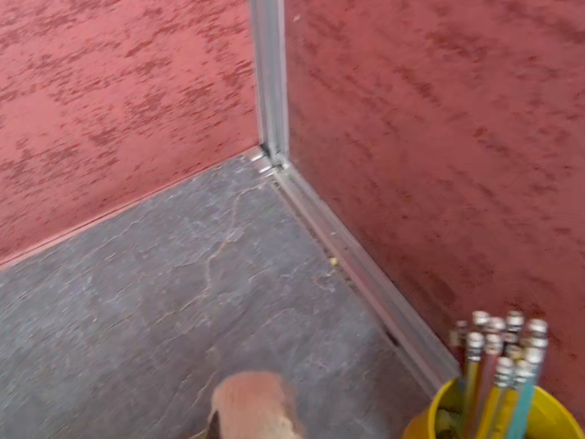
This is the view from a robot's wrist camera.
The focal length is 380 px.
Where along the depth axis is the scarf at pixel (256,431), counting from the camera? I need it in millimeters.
79 mm.
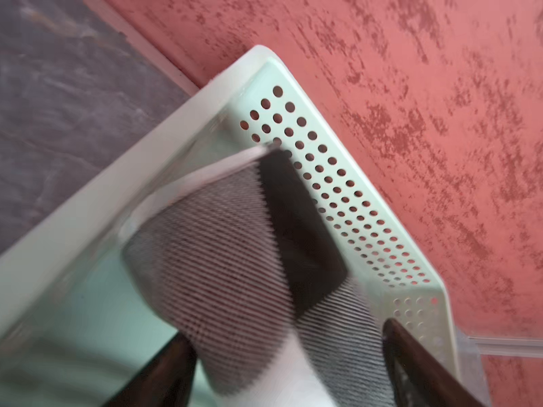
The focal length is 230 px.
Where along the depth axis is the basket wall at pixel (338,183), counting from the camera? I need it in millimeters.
213 mm.
